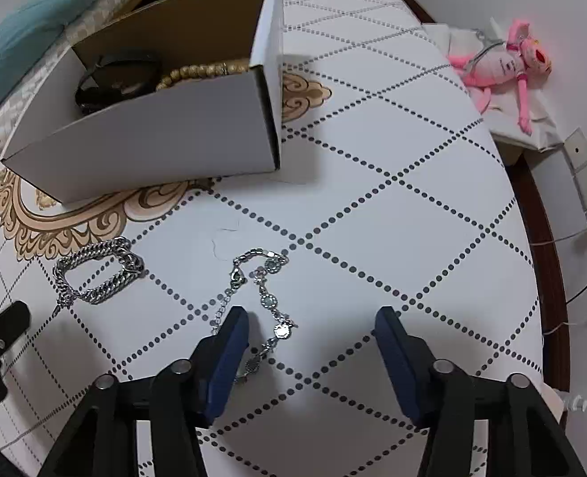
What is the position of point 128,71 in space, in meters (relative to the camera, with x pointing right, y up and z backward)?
(-0.142, 0.140, -0.169)

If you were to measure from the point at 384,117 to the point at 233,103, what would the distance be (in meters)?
0.103

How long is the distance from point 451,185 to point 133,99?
164 mm

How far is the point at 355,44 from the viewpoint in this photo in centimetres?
18.3

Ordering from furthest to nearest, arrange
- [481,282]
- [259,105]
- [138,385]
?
[481,282], [259,105], [138,385]

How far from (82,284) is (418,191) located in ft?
0.691

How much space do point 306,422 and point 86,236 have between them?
0.172m

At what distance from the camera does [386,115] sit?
156mm

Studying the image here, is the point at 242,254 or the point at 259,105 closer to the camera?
the point at 259,105

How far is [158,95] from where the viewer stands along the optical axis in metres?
0.086

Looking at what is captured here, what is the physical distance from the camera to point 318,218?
0.138m

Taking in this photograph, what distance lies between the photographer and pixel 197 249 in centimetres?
13.7

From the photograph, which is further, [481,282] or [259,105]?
[481,282]

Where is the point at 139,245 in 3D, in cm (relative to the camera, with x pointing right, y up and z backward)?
(-8.9, -0.4, -14.1)

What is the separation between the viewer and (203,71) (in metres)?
0.172

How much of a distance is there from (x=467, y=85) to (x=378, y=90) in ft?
1.819

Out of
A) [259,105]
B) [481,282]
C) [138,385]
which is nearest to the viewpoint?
[138,385]

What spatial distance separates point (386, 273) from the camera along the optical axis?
0.416 feet

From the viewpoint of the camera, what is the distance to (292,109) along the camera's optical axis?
6.36 inches

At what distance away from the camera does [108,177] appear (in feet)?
0.441

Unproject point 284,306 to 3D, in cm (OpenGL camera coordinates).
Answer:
(-0.4, -3.2, -12.6)

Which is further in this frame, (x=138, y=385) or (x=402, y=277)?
(x=402, y=277)

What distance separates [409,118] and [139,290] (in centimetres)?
19.3
